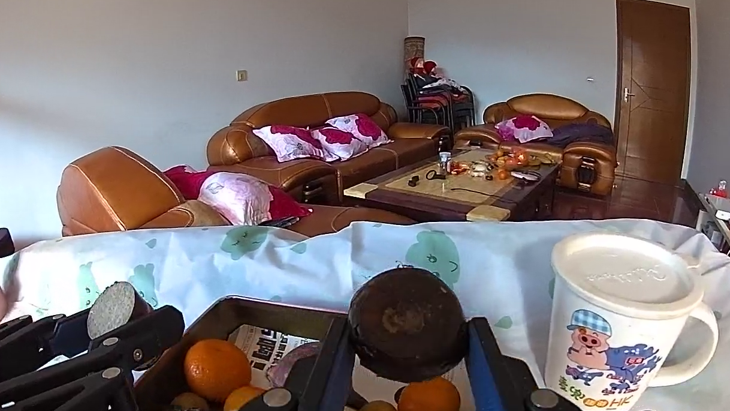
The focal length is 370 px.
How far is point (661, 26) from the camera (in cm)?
288.3
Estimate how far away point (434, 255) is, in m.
0.31
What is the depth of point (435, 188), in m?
1.76
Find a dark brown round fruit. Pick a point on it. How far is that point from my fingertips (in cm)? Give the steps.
Where the fingertips would meet: at (409, 334), depth ≈ 12.9 cm
Dark brown round fruit: at (407, 321), depth ≈ 10.9 cm
Ahead = object depth − fingertip depth = 10.9 − 12.9 = -2.0 cm
Right of the fingertips ≈ -0.1 cm
Down from the fingertips ≈ -1.0 cm
Distance = √(ahead² + right² + down²) = √((-2.0)² + (-0.1)² + (-1.0)²) = 2.2 cm
